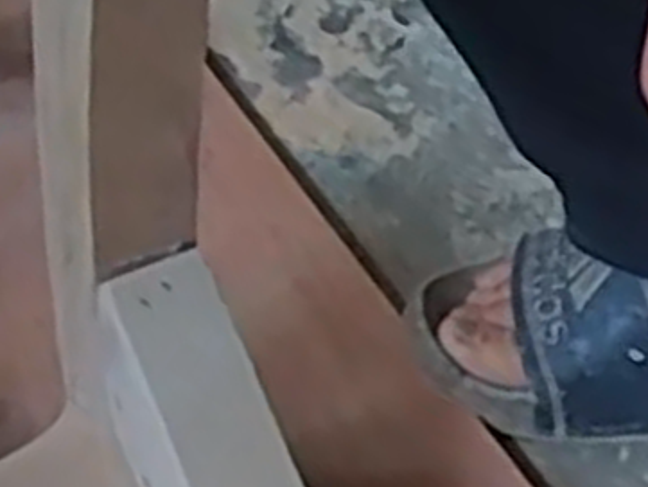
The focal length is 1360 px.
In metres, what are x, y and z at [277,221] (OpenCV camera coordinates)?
(-0.023, -0.011, 0.677)

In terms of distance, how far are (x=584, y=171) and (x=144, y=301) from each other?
0.591ft

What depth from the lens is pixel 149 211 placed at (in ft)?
1.477

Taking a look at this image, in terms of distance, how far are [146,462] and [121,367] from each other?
36 millimetres

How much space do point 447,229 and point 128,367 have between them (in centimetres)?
28.7

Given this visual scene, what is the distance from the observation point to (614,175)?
1.712ft

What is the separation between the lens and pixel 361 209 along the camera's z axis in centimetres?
71.2

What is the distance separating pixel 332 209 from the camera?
70.4 centimetres

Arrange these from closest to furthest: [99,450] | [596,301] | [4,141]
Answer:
[99,450] < [596,301] < [4,141]

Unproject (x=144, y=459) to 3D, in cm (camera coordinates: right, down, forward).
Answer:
(-6.2, 7.4, 47.1)

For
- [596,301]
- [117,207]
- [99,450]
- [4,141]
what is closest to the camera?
[117,207]

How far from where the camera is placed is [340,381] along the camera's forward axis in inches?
24.18

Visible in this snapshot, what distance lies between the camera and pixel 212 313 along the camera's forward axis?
459 millimetres

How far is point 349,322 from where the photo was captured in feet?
2.134

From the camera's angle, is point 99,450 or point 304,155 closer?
point 99,450

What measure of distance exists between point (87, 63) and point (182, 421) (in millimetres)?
125

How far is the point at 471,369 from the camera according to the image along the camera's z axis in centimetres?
60.2

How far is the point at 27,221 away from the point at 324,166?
0.540ft

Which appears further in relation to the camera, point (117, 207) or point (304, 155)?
point (304, 155)

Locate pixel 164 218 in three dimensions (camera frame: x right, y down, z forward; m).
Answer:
(-0.054, -0.008, 0.456)

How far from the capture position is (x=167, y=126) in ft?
1.406
